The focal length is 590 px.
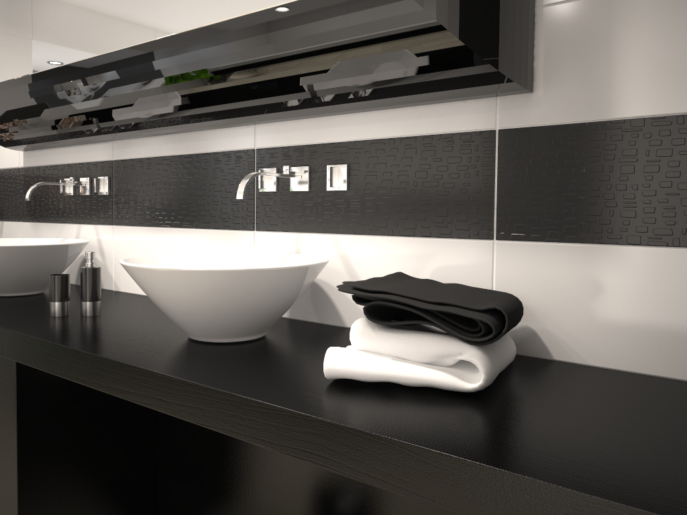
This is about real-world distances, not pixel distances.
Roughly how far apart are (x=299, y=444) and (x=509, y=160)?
0.86 metres

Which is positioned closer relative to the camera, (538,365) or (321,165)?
(538,365)

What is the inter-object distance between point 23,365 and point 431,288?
120 cm

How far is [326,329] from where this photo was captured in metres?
1.75

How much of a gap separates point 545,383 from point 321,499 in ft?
2.46

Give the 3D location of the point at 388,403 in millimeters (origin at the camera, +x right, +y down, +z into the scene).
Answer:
(82, 301, 1080)

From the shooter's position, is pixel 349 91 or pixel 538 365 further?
pixel 349 91

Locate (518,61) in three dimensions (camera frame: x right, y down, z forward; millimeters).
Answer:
(401, -405, 1365)

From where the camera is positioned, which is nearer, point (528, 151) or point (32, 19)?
point (528, 151)

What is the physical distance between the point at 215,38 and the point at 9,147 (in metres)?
1.75

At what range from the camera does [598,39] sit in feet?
4.38

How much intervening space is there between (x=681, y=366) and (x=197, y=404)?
3.31 ft

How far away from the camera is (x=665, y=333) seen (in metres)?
1.27

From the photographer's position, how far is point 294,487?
1686 mm

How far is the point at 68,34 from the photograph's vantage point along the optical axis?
2.22 metres

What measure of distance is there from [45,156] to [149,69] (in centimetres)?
124

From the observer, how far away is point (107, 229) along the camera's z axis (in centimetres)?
257

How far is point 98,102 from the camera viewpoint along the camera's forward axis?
7.15 ft

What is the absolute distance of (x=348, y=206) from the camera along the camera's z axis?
1772 millimetres

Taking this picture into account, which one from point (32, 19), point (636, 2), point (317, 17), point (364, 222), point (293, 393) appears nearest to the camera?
point (293, 393)

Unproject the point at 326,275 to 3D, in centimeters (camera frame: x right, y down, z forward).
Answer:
(-5, 12, 183)

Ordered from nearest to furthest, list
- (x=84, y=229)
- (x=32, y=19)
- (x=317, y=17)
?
(x=317, y=17) → (x=32, y=19) → (x=84, y=229)

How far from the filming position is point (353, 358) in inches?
46.6
